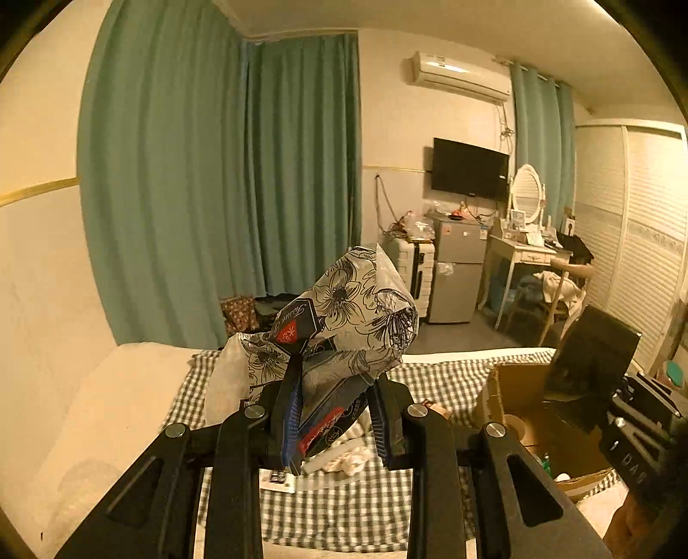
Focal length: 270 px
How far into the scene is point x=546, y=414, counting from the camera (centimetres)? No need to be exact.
41 cm.
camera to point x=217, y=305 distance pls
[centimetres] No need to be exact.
144 cm.
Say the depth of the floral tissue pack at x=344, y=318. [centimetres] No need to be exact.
10 cm.
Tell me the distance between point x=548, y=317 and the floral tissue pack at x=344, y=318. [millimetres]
1806 mm.
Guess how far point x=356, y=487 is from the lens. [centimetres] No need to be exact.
36 cm.
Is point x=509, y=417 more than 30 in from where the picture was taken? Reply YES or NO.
NO.
